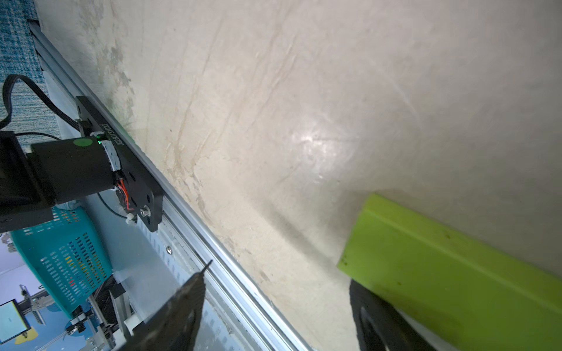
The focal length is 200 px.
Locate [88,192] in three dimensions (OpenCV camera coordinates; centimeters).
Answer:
(-20.7, 2.0, 21.7)

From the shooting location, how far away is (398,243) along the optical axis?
2.58 inches

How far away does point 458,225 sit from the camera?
0.217ft

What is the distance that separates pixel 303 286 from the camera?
0.396 ft

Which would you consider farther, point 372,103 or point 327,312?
point 327,312

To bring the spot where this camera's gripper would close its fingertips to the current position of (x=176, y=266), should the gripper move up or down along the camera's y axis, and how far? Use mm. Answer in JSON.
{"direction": "down", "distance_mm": 56}

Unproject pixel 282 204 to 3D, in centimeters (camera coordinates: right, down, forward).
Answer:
(0.2, 1.7, 11.1)

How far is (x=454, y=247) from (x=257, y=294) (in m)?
0.138

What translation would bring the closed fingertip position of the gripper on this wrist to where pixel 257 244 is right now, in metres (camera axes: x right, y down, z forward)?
(-0.013, -0.004, 0.041)

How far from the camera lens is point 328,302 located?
4.41 inches

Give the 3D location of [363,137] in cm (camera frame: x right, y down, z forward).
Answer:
(3.3, -1.3, 7.5)

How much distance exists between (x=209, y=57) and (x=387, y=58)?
0.300 ft

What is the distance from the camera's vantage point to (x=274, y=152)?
10.4 cm

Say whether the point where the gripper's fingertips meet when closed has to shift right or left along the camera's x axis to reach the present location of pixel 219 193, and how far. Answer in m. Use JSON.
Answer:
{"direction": "left", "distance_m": 0.042}

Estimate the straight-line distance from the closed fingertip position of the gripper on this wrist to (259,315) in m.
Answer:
0.092

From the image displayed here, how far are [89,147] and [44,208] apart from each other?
66mm

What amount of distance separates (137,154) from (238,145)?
166mm

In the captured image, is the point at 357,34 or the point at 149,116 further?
the point at 149,116

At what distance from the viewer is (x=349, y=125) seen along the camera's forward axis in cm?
7.7

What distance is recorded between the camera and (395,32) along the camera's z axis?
6.1cm

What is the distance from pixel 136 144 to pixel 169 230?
9.6 cm

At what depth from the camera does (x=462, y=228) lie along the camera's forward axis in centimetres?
6.6

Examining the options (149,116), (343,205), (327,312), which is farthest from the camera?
(149,116)

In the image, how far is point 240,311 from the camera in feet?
0.596

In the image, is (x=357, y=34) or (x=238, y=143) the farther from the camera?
(x=238, y=143)

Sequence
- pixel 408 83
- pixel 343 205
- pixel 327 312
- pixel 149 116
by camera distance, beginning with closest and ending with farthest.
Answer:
pixel 408 83 < pixel 343 205 < pixel 327 312 < pixel 149 116

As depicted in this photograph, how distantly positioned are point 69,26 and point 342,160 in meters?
0.340
